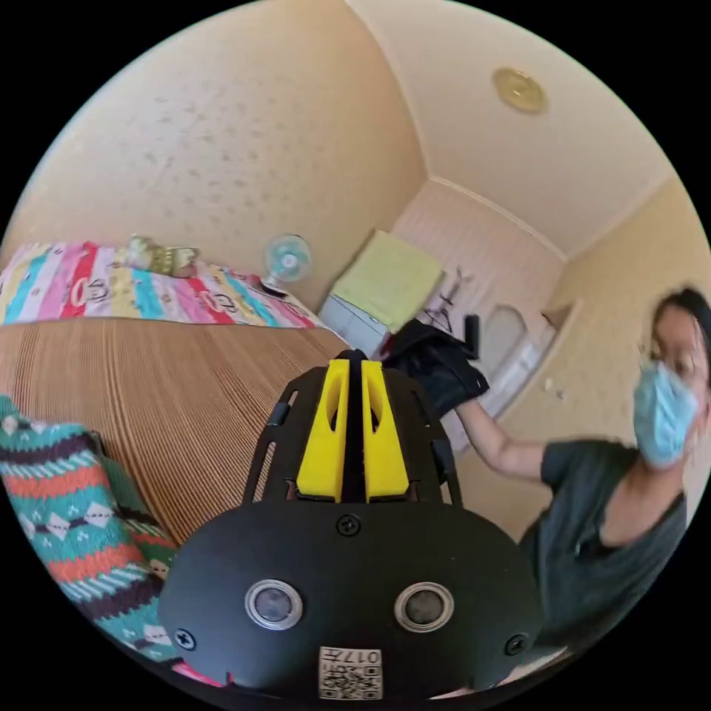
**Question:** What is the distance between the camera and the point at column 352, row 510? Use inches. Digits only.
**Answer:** 2.0

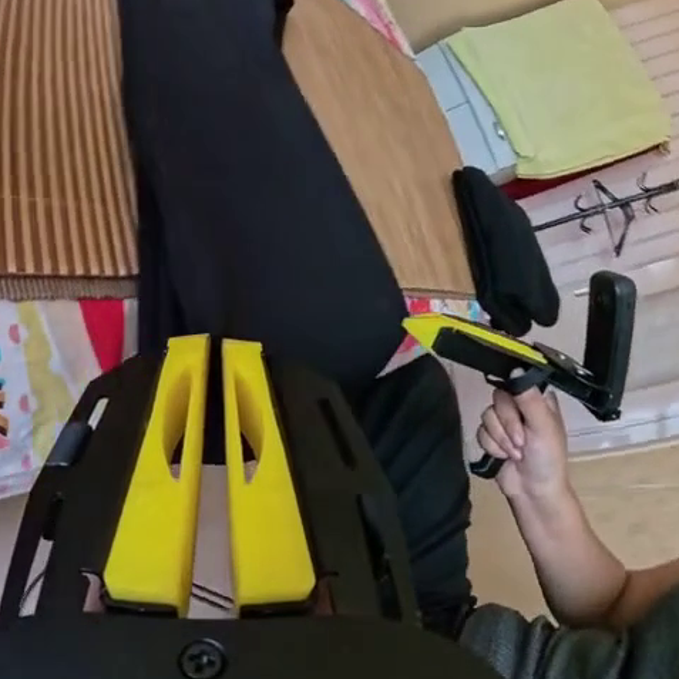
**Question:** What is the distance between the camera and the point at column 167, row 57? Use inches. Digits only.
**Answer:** 15.5

